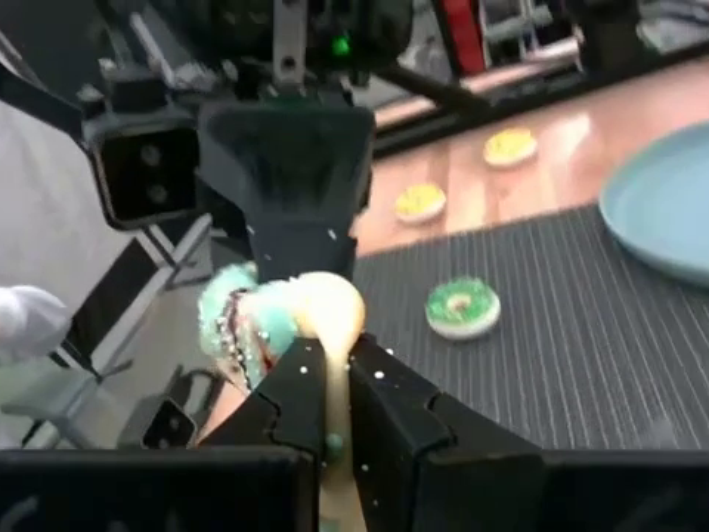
How wide does the hand have to open to take the mint-iced donut at (464, 309)? Tell me briefly. Around 49 millimetres, I'd say.
Estimate depth: the mint-iced donut at (464, 309). Answer in a sentence. That's 327 millimetres.
